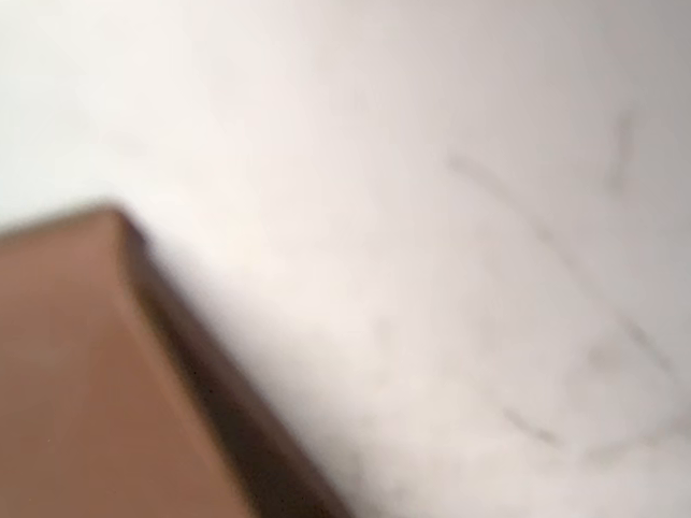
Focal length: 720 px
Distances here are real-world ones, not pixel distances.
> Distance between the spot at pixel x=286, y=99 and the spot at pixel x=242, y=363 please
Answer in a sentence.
The real-world distance between the spot at pixel x=286, y=99 and the spot at pixel x=242, y=363 is approximately 0.019 m.
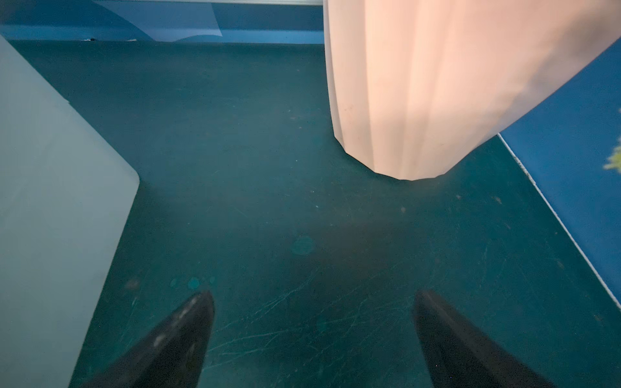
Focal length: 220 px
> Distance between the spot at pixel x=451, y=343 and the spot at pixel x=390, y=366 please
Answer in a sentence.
The real-world distance between the spot at pixel x=451, y=343 and the spot at pixel x=390, y=366 is approximately 0.089 m.
